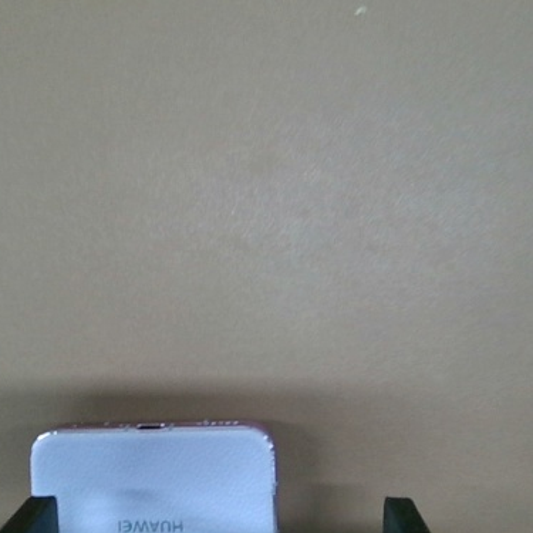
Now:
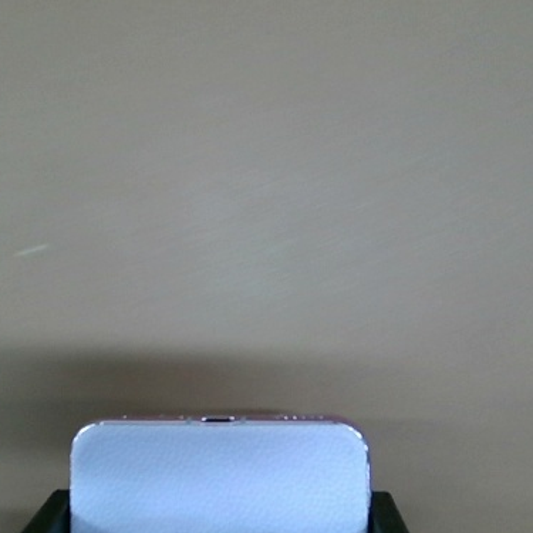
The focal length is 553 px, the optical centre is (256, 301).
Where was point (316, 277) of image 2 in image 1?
out of view
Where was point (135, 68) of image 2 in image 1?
out of view
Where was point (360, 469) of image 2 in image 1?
moved
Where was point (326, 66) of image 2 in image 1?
out of view
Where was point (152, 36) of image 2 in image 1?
out of view
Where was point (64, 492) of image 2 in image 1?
on the gripper
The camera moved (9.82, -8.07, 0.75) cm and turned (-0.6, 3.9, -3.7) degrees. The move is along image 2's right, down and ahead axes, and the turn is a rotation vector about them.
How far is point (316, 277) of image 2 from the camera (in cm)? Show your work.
Match in image 1: out of view, so can't triangulate
Estimated depth ~ 18.3 cm
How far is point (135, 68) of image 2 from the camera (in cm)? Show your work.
Match in image 1: out of view, so can't triangulate
Estimated depth ~ 17.8 cm
